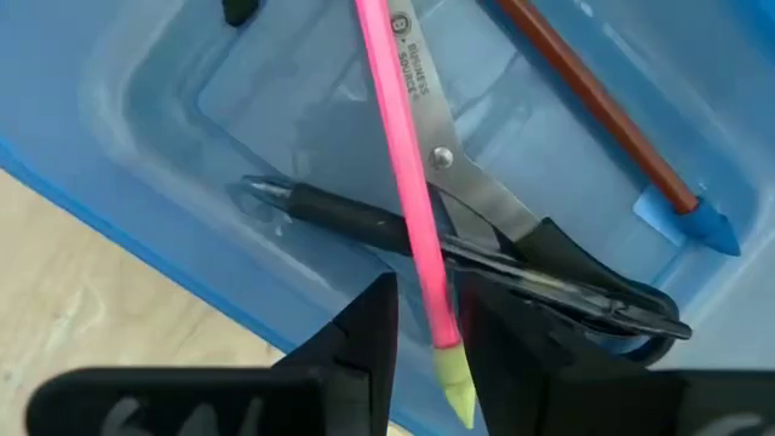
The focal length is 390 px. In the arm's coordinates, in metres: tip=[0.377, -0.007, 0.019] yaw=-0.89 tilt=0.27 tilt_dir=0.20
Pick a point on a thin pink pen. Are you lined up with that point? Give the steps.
Thin pink pen: pixel (453, 373)
Going straight down, the gripper lands at: (427, 285)
Gap right in the image ≈ 0.006 m
Gap up in the image ≈ -0.023 m
Image right, in the arm's axes = (cos(yaw), sin(yaw)) = (cos(-0.89), sin(-0.89)) = (0.629, -0.777)
Image up, in the arm's axes = (-sin(yaw), cos(yaw)) = (0.777, 0.629)
Move = gap right × image right + gap up × image up = 0.006 × (0.629, -0.777) + (-0.023) × (0.777, 0.629) = (-0.014, -0.019) m
Target = tip + move = (0.377, -0.007) + (-0.014, -0.019) = (0.363, -0.026) m
Distance to move = √((-0.014)² + (-0.019)²) = 0.024 m
Lined up (within 0.02 m)? 0.024 ≥ 0.02, so no
